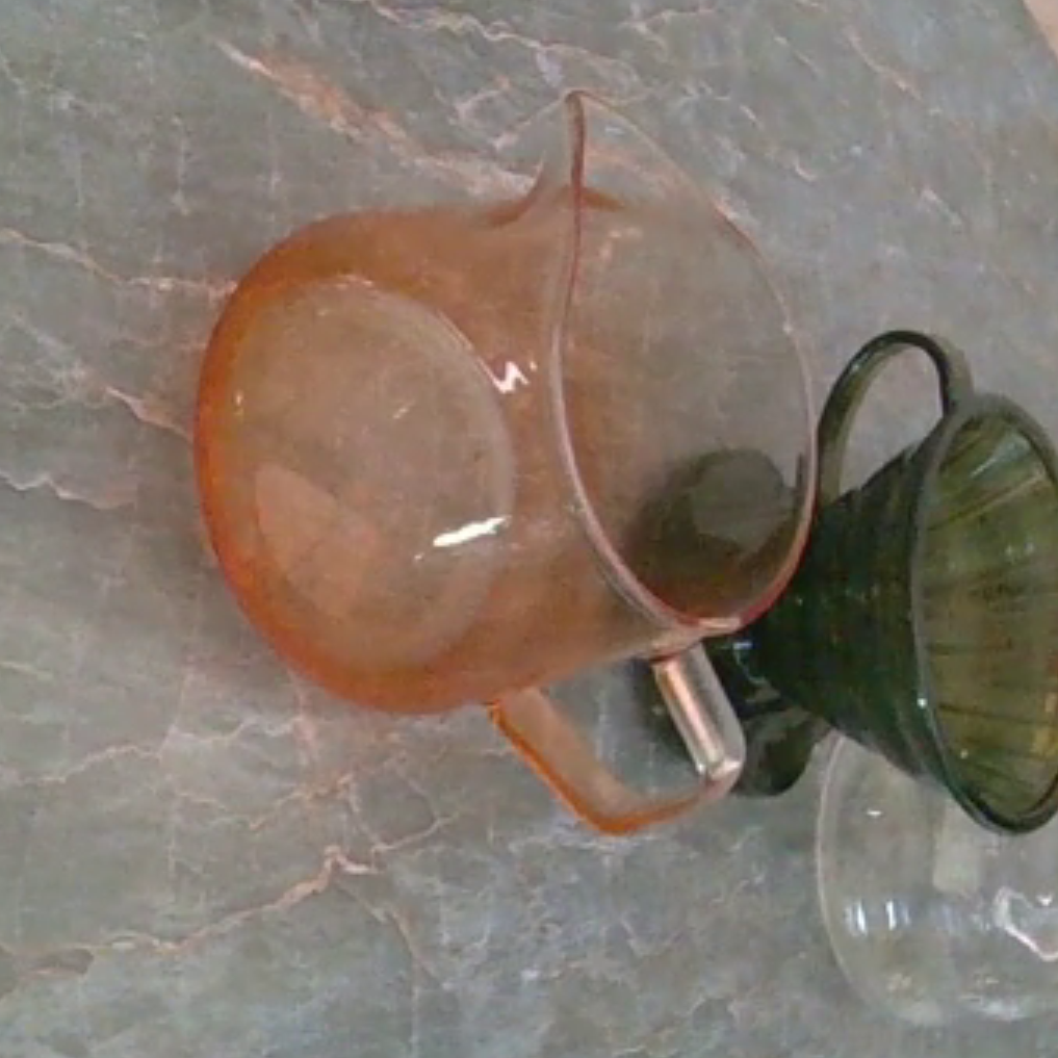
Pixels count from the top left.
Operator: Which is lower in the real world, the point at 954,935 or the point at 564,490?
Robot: the point at 954,935
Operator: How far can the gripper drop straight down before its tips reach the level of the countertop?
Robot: approx. 13.7 centimeters
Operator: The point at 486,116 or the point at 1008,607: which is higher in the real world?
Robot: the point at 1008,607
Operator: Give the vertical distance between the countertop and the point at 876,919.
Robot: approx. 1.6 centimeters
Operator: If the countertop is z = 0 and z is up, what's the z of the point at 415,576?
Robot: approx. 2.5 centimeters
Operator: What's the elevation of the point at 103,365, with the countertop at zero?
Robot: approx. 0.0 centimeters
